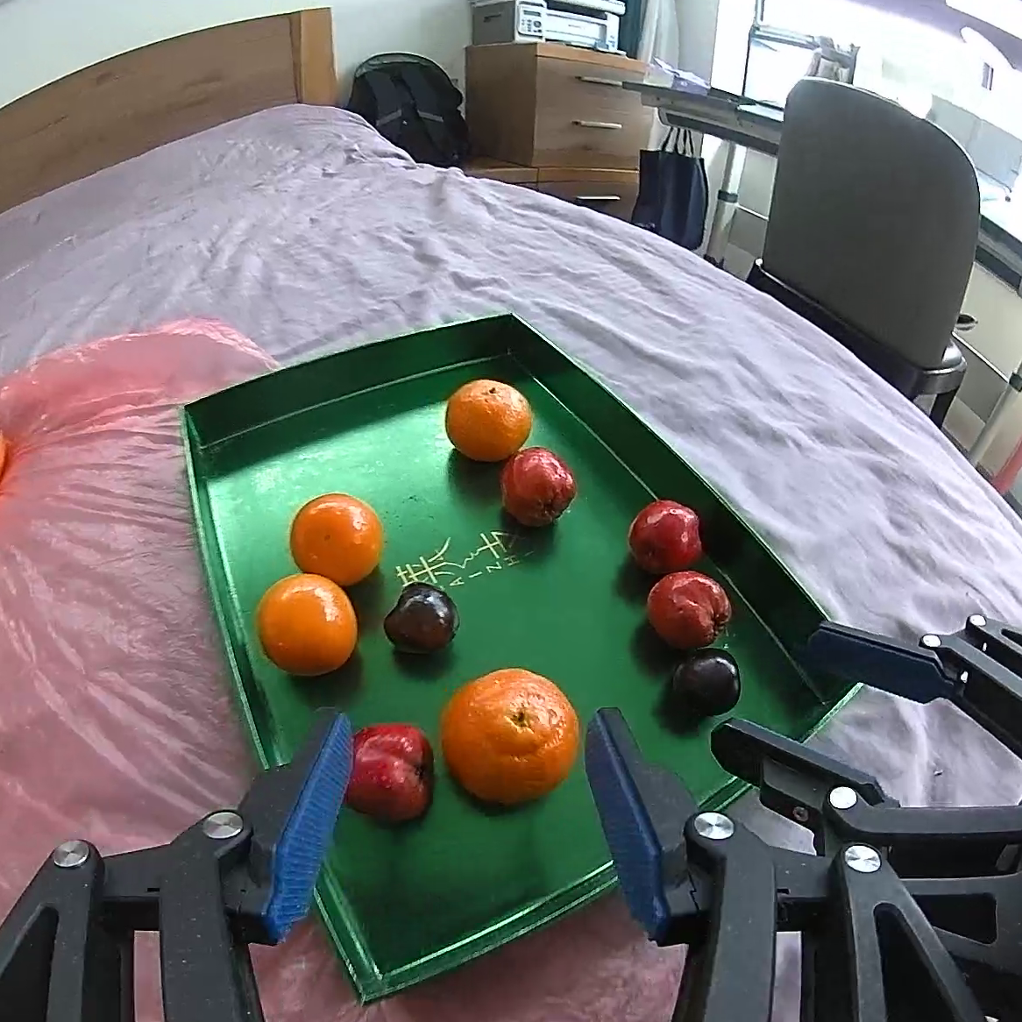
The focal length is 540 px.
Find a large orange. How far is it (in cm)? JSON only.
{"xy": [512, 736], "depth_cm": 15.9}
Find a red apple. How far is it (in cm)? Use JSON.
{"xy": [392, 771], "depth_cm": 16.0}
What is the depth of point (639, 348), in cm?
33.7
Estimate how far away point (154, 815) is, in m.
0.163
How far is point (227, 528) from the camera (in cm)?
25.1
